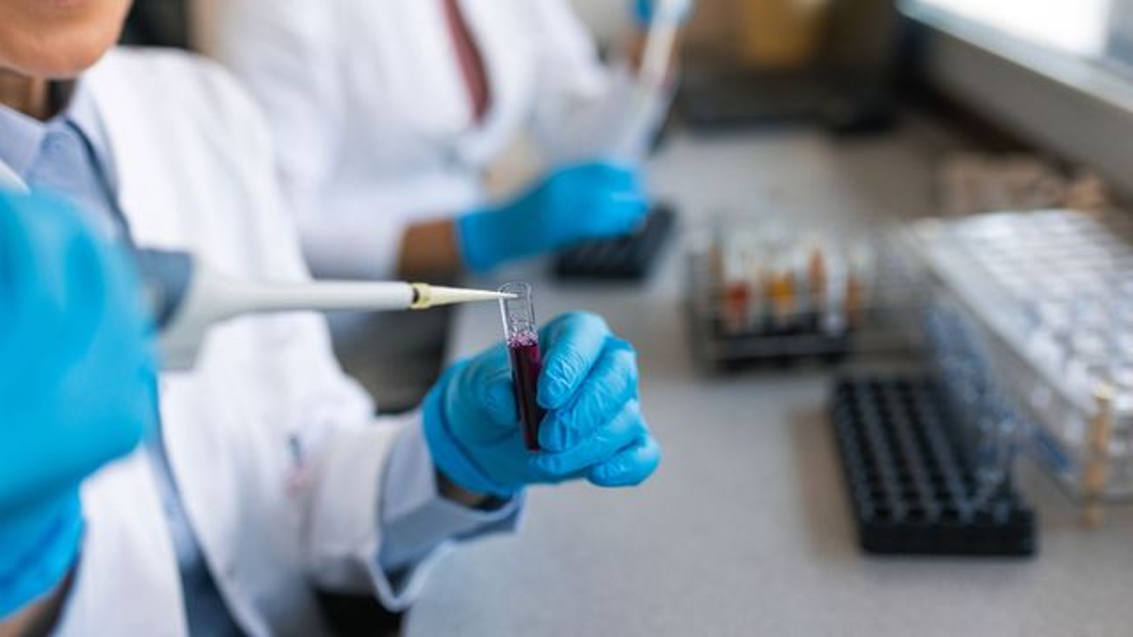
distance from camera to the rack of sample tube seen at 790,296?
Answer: 946mm
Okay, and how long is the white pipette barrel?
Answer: 145mm
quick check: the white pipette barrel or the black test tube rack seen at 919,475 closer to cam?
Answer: The white pipette barrel
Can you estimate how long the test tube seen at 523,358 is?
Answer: 83mm
